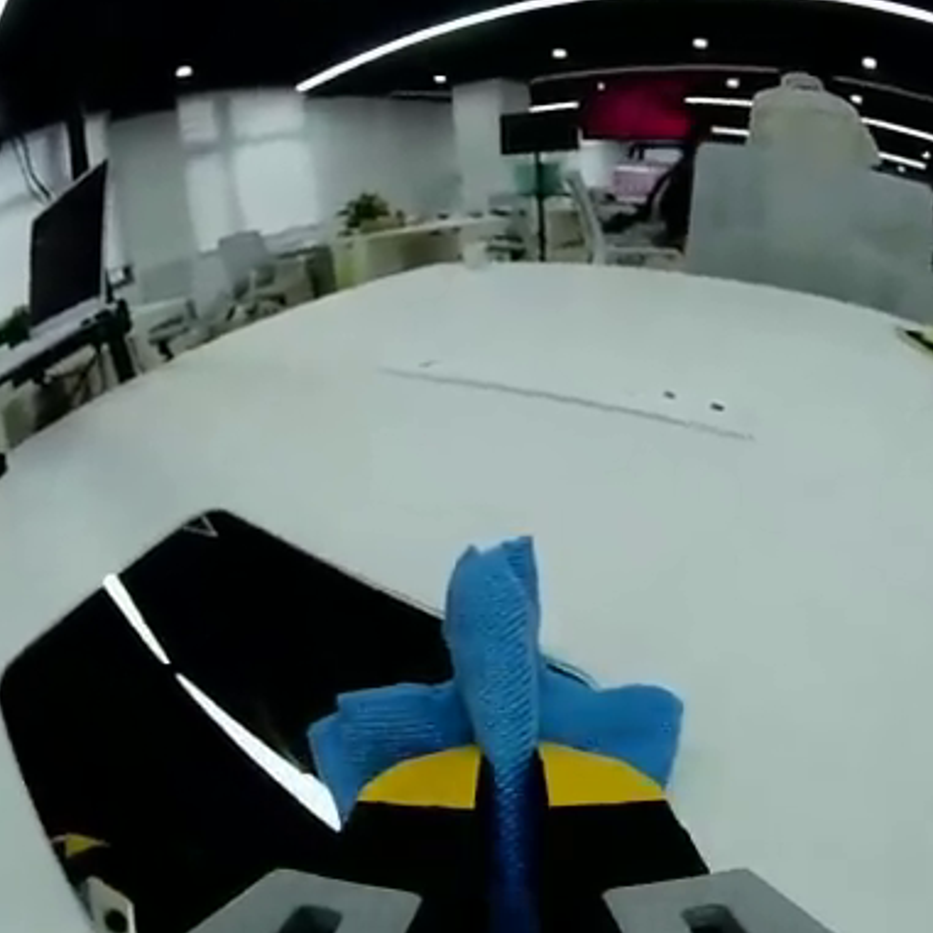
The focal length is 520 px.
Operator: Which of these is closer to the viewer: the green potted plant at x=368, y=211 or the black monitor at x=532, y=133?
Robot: The black monitor is closer to the camera.
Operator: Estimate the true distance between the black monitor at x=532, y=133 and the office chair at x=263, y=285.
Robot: They're about 242.8 cm apart.
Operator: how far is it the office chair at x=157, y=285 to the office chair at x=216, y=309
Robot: Approximately 63.2 cm.
